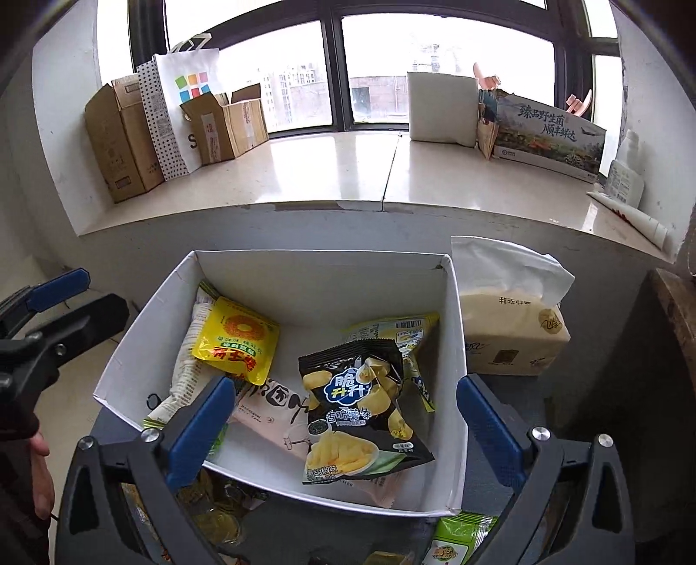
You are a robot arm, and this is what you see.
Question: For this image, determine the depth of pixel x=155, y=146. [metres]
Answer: Estimated at 0.531 m.

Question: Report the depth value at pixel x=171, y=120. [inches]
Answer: About 18.8 in from the camera.

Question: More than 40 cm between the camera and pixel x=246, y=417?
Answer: no

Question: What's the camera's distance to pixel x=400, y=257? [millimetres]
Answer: The camera is 237 mm from pixel x=400, y=257.

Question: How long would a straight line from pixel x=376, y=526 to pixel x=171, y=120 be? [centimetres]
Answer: My estimate is 88.5 cm.

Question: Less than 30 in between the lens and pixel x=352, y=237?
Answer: yes

